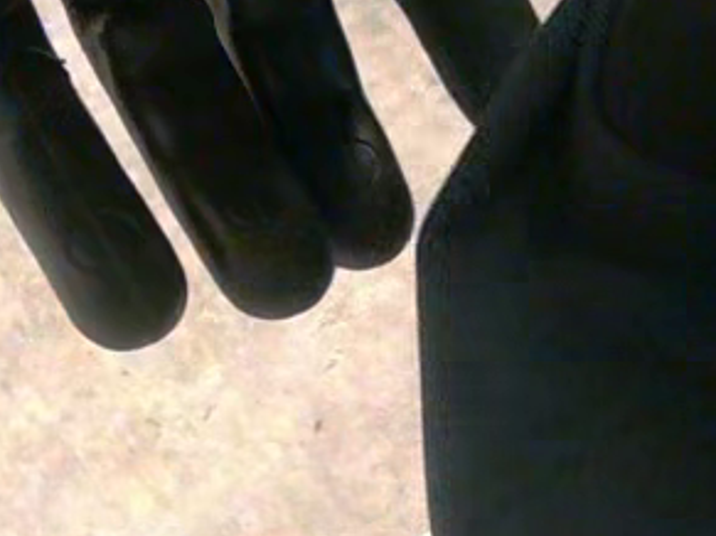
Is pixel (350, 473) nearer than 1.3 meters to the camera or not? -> yes
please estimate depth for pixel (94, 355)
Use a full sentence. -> The range from the camera to pixel (94, 355) is 0.555 meters.
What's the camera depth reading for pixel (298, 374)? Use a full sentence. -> The picture puts pixel (298, 374) at a depth of 0.577 meters.
